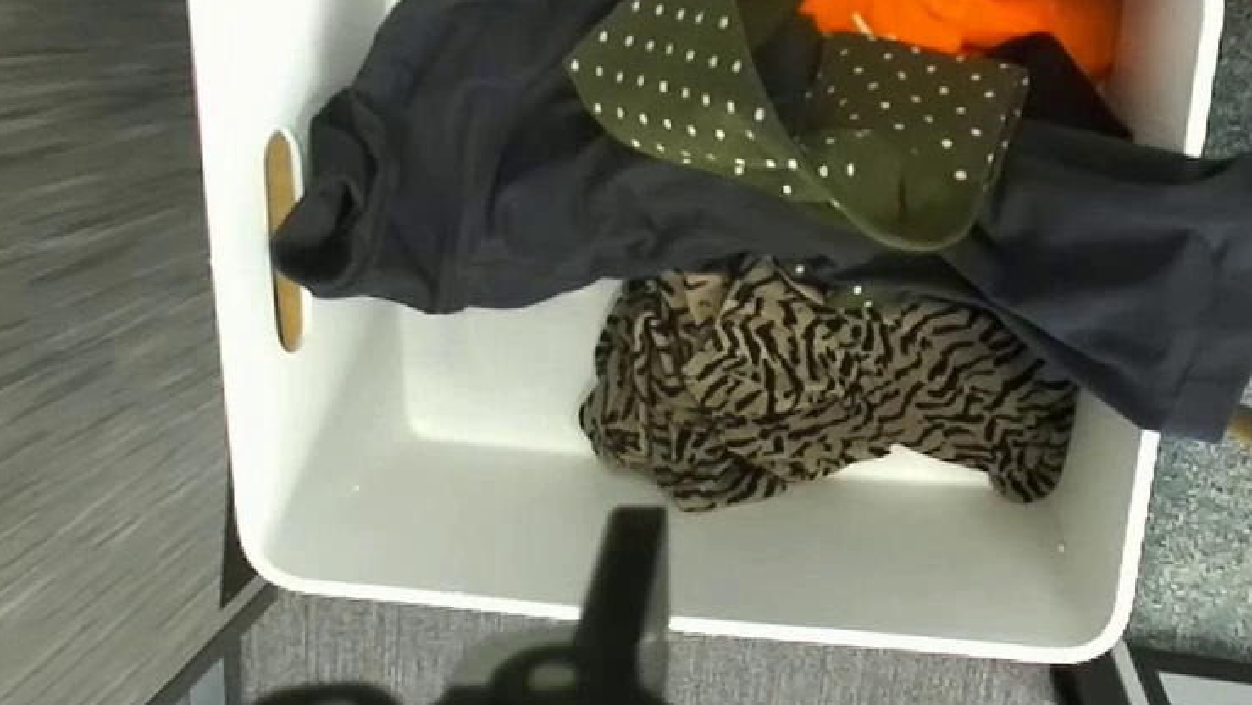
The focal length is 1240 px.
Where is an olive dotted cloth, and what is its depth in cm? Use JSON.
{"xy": [890, 148], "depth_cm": 46.7}
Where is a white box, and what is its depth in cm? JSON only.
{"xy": [422, 482], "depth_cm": 65.4}
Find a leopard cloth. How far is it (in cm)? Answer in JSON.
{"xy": [770, 385], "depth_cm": 58.9}
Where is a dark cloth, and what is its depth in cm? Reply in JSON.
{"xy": [1139, 249], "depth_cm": 46.4}
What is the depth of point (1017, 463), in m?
0.62
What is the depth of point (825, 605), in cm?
54.9
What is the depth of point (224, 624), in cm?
128.2
